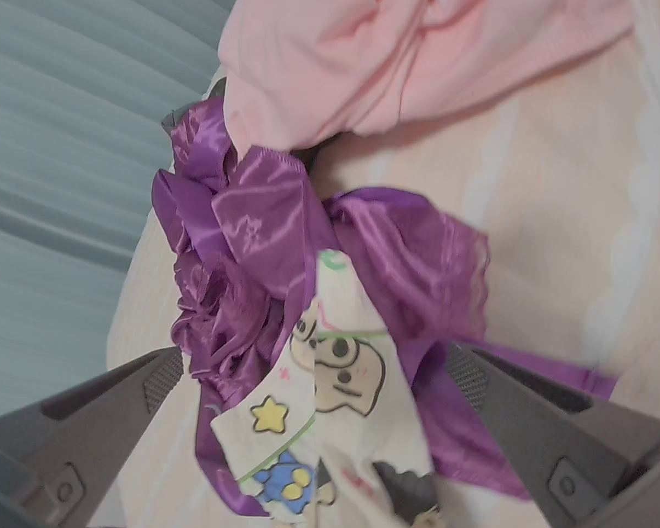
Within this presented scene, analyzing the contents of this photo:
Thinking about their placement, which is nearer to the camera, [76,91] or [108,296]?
[76,91]

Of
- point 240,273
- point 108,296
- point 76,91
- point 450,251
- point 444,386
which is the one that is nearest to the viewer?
point 444,386

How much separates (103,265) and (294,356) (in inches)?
51.52

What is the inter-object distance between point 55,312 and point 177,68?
1.232 meters

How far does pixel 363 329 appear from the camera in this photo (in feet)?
0.380

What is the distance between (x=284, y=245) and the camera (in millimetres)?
154

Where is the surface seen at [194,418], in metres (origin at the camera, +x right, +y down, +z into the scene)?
(-0.145, 0.177, 0.280)

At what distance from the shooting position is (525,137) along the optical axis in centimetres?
12.0

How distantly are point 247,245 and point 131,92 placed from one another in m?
1.188

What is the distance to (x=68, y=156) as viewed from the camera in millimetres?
777

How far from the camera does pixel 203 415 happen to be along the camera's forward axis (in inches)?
9.12

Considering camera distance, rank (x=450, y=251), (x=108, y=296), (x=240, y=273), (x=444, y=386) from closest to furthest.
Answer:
(x=444, y=386)
(x=450, y=251)
(x=240, y=273)
(x=108, y=296)

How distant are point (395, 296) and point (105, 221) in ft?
4.238

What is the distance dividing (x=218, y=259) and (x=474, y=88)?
0.581ft

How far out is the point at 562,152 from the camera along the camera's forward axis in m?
0.107

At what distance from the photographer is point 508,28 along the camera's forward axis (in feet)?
0.302

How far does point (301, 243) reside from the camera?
0.497ft

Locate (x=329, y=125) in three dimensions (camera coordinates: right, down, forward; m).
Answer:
(0.001, -0.072, 0.137)

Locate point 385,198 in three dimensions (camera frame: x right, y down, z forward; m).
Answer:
(0.033, -0.038, 0.165)

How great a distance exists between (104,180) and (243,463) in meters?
1.233

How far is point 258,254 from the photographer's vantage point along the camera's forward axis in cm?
15.9

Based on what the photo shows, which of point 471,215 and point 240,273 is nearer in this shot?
point 471,215

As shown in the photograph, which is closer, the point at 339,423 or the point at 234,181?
the point at 339,423
